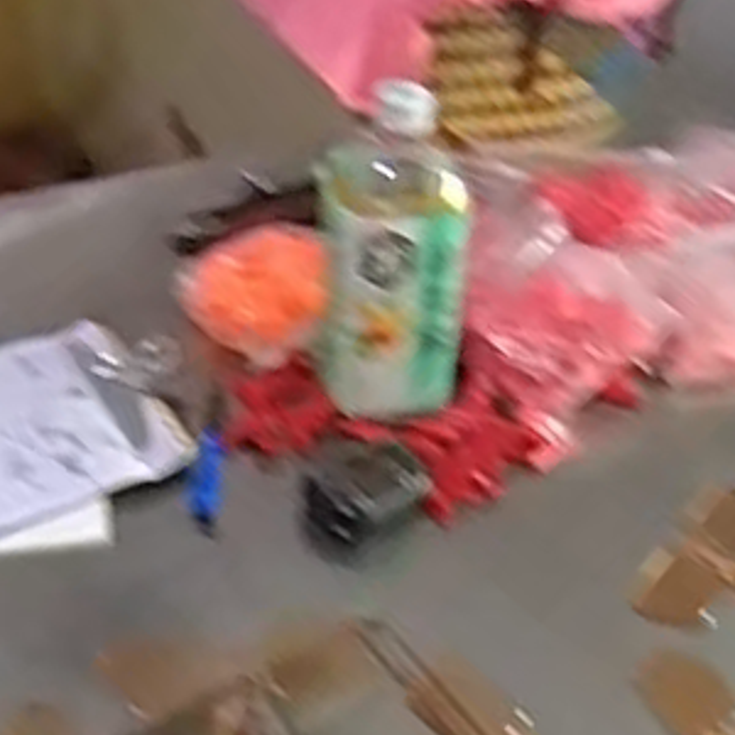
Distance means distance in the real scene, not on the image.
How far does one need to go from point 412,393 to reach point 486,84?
24.5cm

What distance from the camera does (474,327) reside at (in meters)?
0.919

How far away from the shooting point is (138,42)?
7.500 ft

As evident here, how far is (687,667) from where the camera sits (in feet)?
2.504

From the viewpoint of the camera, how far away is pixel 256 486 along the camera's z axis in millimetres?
873

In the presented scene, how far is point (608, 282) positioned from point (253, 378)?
0.258 metres

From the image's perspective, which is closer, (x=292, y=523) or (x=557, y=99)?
(x=292, y=523)

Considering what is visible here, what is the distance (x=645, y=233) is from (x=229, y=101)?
1423 mm

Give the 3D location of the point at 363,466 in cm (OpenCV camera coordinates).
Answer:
(-0.2, 6.1, 85.4)

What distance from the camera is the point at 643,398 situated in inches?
37.49

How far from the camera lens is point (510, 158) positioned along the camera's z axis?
3.372 ft

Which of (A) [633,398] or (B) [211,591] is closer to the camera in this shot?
(B) [211,591]

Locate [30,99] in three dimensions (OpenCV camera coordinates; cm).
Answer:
(-55.9, -44.6, 228.4)

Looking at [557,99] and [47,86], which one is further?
[47,86]

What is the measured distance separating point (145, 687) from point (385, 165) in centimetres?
32.7

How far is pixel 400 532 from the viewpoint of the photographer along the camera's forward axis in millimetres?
842

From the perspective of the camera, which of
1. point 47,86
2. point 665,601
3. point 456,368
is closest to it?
point 665,601

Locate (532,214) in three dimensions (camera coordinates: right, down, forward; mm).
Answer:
(116, -108, 981)

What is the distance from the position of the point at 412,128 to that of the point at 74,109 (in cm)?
161.0

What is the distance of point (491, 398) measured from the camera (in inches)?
36.22

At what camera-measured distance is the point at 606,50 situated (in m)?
1.013

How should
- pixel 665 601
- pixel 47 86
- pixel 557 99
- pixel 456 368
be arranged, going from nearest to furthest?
pixel 665 601 → pixel 456 368 → pixel 557 99 → pixel 47 86

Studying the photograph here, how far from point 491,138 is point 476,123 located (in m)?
0.016
